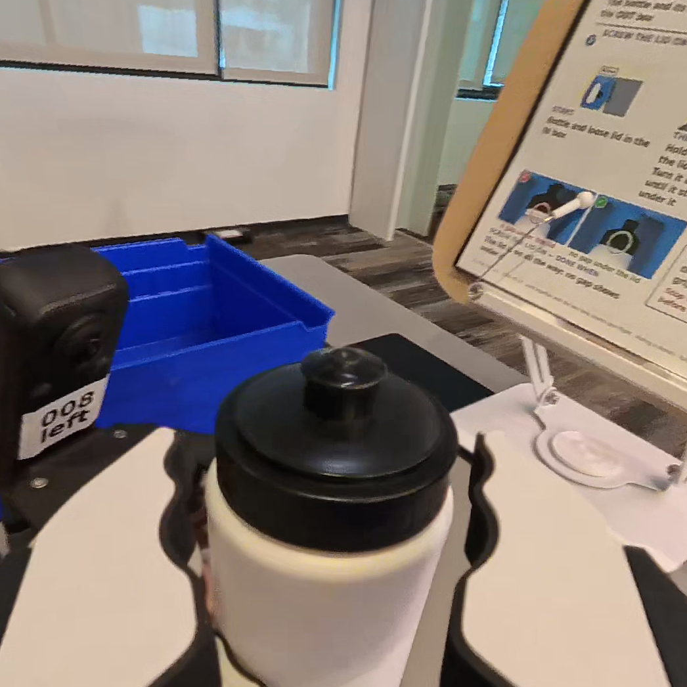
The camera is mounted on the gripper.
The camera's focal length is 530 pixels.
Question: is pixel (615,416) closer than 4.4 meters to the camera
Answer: Yes.

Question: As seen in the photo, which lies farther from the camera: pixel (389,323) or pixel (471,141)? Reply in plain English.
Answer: Pixel (471,141) is further away.

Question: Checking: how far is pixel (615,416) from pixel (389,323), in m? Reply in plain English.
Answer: approx 1.63 meters

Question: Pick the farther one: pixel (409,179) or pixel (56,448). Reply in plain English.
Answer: Pixel (409,179) is farther.

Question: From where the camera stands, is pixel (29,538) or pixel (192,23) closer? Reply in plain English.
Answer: That would be pixel (29,538).

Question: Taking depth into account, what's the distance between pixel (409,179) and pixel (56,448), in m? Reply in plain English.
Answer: About 3.77 meters apart.

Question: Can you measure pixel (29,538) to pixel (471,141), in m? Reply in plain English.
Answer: Looks like 4.59 meters.

